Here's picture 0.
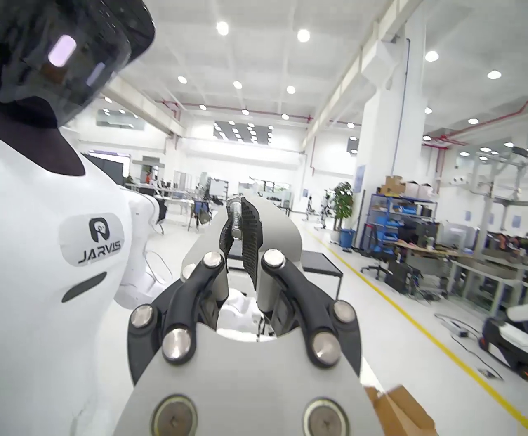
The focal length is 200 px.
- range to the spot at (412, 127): 12.8 feet
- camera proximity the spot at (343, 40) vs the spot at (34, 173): The spot at (34, 173)
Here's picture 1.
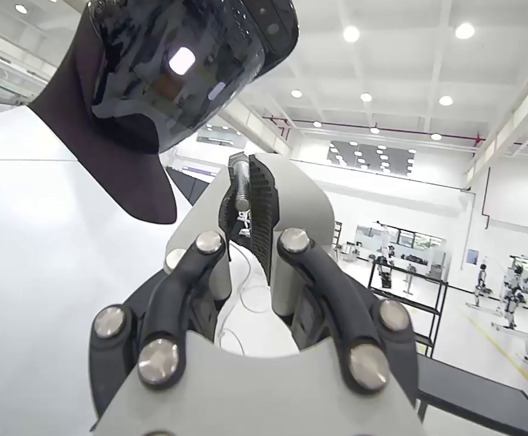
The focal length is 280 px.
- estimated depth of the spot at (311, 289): 0.3 feet
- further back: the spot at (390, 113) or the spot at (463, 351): The spot at (390, 113)
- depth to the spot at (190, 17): 0.7 feet
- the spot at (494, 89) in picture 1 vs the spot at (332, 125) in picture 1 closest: The spot at (494, 89) in picture 1
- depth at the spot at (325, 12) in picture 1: 12.1 feet
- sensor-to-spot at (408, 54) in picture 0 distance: 11.2 feet
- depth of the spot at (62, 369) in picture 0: 0.8 feet
